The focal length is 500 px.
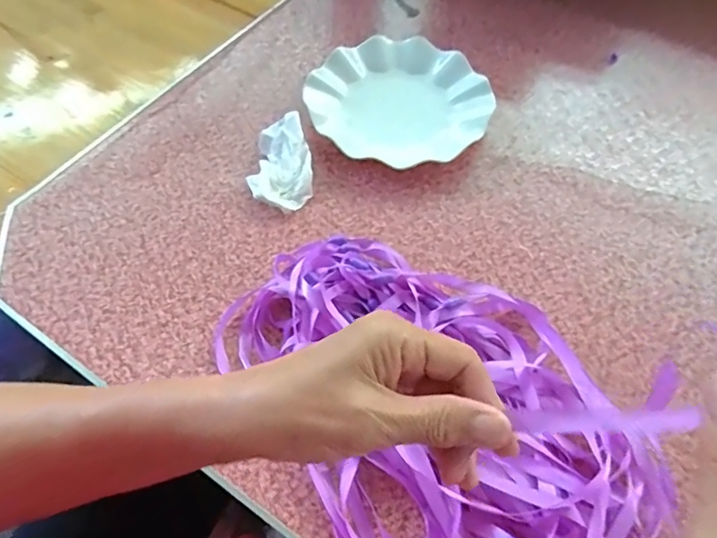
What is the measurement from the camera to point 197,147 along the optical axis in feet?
1.646

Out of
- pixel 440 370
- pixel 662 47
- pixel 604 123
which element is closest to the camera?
pixel 440 370

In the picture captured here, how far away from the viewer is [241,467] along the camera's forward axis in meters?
0.347

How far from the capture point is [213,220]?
1.499 feet

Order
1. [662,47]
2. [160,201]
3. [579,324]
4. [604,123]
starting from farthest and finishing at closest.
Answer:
1. [662,47]
2. [604,123]
3. [160,201]
4. [579,324]

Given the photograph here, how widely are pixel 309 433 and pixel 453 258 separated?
261 mm

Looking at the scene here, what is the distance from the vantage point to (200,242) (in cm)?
44.3

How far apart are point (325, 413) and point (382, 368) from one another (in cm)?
3.2

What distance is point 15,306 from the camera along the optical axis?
1.337 feet

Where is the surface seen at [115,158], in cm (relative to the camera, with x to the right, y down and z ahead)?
(-23.7, -10.8, 49.0)

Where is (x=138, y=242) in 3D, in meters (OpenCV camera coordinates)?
(-0.194, -0.023, 0.441)

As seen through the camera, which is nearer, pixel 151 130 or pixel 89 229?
pixel 89 229

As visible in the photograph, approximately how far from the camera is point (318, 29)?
1.979ft

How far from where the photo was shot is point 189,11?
2.143ft

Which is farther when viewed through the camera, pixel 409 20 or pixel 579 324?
pixel 409 20

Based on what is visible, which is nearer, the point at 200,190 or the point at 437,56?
the point at 200,190

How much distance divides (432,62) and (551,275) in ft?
0.886

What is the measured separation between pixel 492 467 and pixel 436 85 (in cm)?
38.6

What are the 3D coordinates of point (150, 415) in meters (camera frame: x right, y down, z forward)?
(-0.101, 0.071, 0.244)

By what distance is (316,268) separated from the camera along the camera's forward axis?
0.412 m

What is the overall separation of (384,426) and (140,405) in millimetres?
122

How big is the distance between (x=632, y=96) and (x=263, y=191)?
41.4 centimetres

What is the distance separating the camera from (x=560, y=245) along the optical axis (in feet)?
1.480
